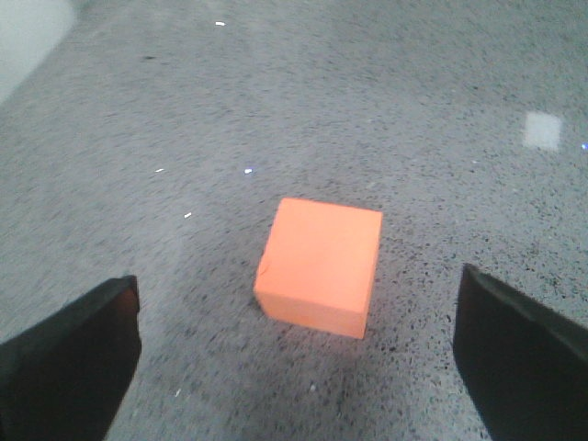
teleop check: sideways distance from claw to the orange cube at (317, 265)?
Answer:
Just about 15 mm right.
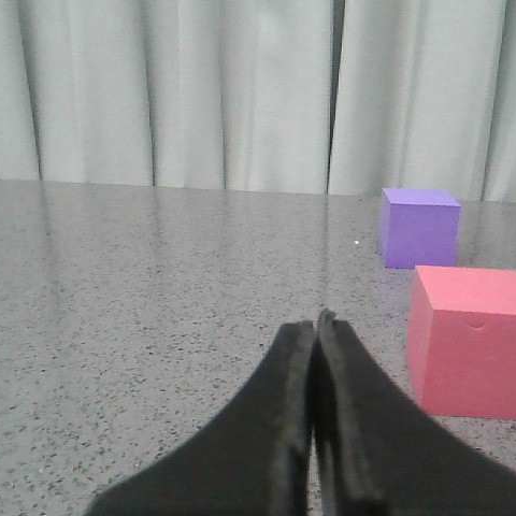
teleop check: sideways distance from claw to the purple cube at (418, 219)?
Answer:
Just about 96 mm right.
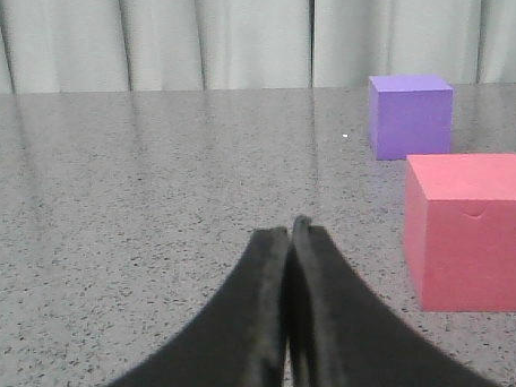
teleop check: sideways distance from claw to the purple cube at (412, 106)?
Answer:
Just about 106 mm right.
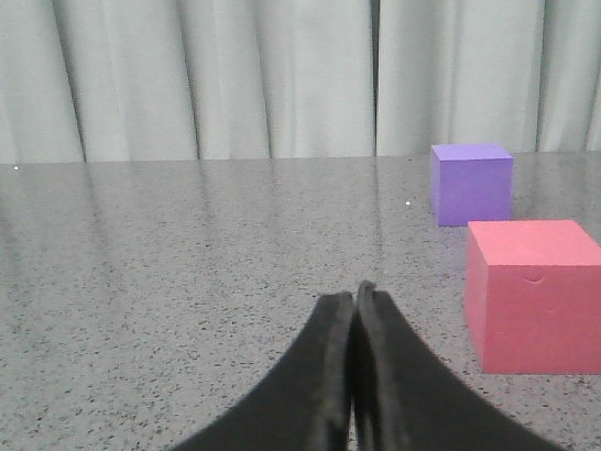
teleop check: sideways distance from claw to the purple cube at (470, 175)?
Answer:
Just about 103 mm right.
